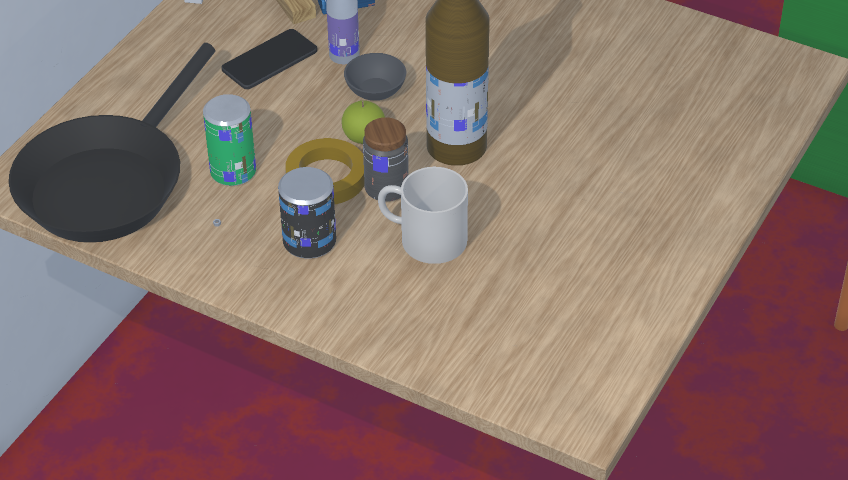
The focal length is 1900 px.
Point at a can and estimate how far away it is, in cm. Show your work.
Location: (229, 139)
Endpoints: (225, 94), (233, 185)
Size in pixels = √((233 − 225)² + (185 − 94)²) = 91 px
True size ≈ 13.2 cm
Distance from the camera = focal length × true size ÷ size in pixels = 1900 × 13.2 ÷ 91 = 275.6 cm
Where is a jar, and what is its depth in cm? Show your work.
Location: (385, 156)
Endpoints: (384, 117), (386, 185)
Size in pixels = √((386 − 384)² + (185 − 117)²) = 68 px
True size ≈ 9.5 cm
Distance from the camera = focal length × true size ÷ size in pixels = 1900 × 9.5 ÷ 68 = 265.4 cm
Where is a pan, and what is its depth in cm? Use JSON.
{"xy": [102, 169], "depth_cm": 272.4}
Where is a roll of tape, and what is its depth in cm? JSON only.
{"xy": [336, 153], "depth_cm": 272.9}
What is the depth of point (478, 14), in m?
2.569
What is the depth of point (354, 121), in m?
2.724
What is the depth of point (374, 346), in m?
2.486
